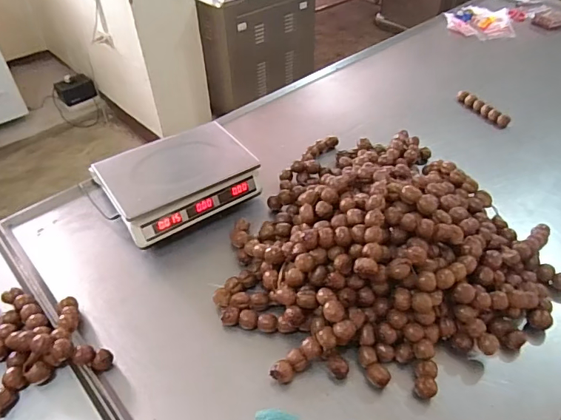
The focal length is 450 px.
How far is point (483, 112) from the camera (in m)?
1.326
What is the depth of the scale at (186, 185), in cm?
105.3
